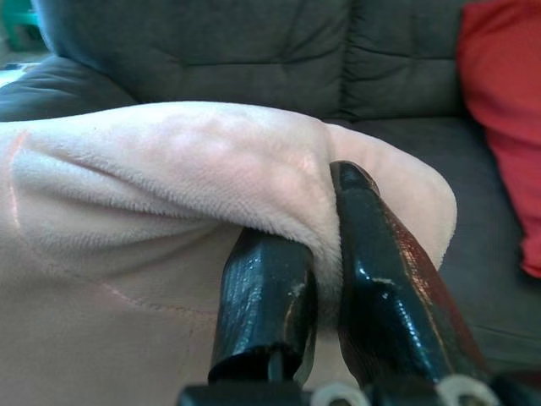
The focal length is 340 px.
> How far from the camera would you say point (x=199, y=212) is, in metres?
Around 0.067m
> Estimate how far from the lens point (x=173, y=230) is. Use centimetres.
Around 7.2cm
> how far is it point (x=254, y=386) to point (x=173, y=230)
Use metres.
Around 0.035m
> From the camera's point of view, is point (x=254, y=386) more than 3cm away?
Yes
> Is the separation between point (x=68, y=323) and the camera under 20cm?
Yes
